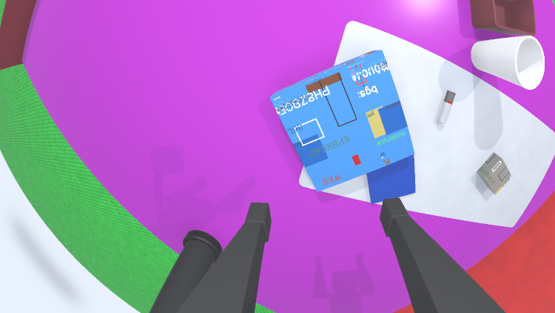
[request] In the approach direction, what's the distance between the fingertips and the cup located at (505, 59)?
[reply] ~12.3 cm
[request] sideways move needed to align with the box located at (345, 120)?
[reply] right: 3.9 cm
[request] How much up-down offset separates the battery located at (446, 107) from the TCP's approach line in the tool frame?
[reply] up: 1.4 cm
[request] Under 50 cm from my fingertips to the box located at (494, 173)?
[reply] yes
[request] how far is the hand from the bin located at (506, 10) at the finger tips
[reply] ~43.0 cm
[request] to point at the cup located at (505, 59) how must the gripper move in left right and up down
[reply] right: 23.3 cm, up: 10.0 cm
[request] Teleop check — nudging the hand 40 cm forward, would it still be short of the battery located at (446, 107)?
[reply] no
